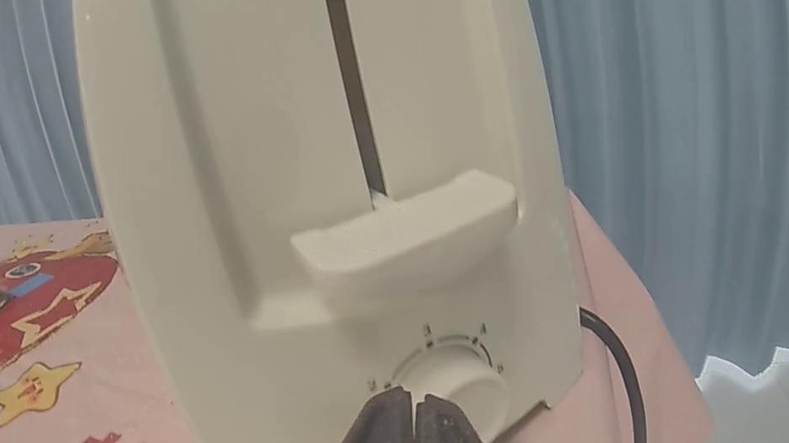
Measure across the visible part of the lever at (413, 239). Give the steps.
Actual span ≈ 4.5 cm
Opposite edges: (313, 280), (517, 197)
Apparent span = sqrt((517 - 313)^2 + (280 - 197)^2) = 220 px
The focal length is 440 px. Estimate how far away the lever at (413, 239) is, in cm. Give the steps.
Distance = focal length * actual span / apparent span = 440 * 4.5 / 220 = 9.0 cm
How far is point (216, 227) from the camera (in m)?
0.082
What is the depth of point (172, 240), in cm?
7.7
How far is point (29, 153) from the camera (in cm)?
126.7
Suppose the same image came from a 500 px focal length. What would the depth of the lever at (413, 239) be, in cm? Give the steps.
Distance = focal length * actual span / apparent span = 500 * 4.5 / 220 = 10.2 cm
